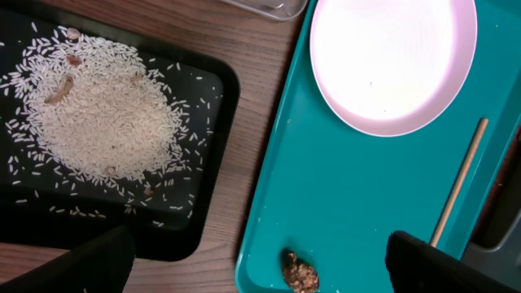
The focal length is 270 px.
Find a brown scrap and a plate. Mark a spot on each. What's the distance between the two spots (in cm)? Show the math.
Brown scrap: at (53, 98), depth: about 22.5 cm
Plate: at (393, 47), depth: about 28.0 cm
Difference in the image plane: about 32.6 cm
Depth difference = 28.0 - 22.5 = 5.5 cm
Distance = sqrt(difference in the image plane^2 + depth difference^2) = sqrt(32.6^2 + 5.5^2) = 33.1 cm
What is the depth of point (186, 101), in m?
0.250
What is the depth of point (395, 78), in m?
0.287
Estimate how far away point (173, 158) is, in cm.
25.8
